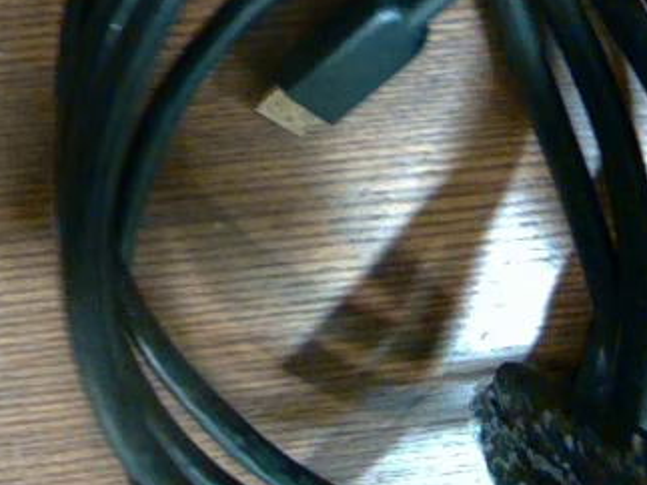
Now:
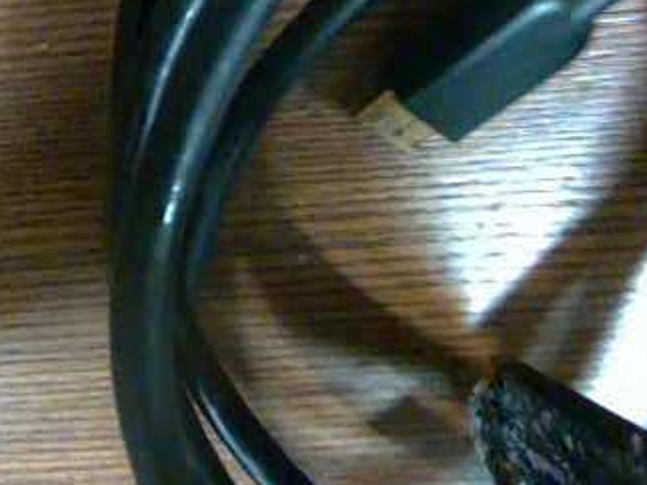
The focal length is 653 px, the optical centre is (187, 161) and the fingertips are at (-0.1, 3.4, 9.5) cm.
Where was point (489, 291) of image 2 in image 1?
[373, 248]
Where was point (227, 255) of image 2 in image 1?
[157, 226]
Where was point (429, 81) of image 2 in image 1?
[306, 78]
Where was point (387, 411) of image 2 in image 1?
[297, 355]
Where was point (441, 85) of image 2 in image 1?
[315, 81]
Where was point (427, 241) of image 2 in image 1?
[320, 208]
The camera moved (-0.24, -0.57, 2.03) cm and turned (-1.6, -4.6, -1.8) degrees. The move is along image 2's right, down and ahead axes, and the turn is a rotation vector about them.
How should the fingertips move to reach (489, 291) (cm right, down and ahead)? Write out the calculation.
In image 1: (373, 248)
Lens distortion: small
Corrected for the turn = (373, 248) rotated by (1.6, 4.6, 1.8) degrees = (428, 238)
Disparity in x = 428 - 489 = -61 px
Pixels from centre = 428 - 187 = 241 px
Depth = (focal length * move right - pixels from centre * move ahead) / disparity = (653 * (-0.24) - 241 * 2.03) / (-61) = (-156.72 - 489.23) / (-61) = -645.95 / (-61) = 10.6 cm
Right of the camera = (x - centre x) * depth / focal length = (489 - 187) * 10.6 / 653 = 4.9 cm
Down from the camera = (y - centre y) * depth / focal length = (291 - 161) * 10.6 / 653 = 2.1 cm
Offset = (right, down, depth) - fingertips = (4.9, 2.1, 10.6) - (-0.1, 3.4, 9.5) = (5.0, -1.3, 1.1) cm
Would closing now pinch that exact spot? no
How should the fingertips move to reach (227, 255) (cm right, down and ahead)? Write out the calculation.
In image 1: (157, 226)
Lens distortion: small
Corrected for the turn = (157, 226) rotated by (1.6, 4.6, 1.8) degrees = (208, 207)
Disparity in y = 207 - 255 = -48 px
Pixels from centre = 207 - 161 = 46 px
Depth = (focal length * move down - pixels from centre * move ahead) / disparity = (653 * (-0.57) - 46 * 2.03) / (-48) = (-372.21 - 93.38) / (-48) = -465.59 / (-48) = 9.7 cm
Right of the camera = (x - centre x) * depth / focal length = (227 - 187) * 9.7 / 653 = 0.6 cm
Down from the camera = (y - centre y) * depth / focal length = (255 - 161) * 9.7 / 653 = 1.4 cm
Offset = (right, down, depth) - fingertips = (0.6, 1.4, 9.7) - (-0.1, 3.4, 9.5) = (0.7, -2.0, 0.2) cm
Would closing now pinch that exact spot? maybe
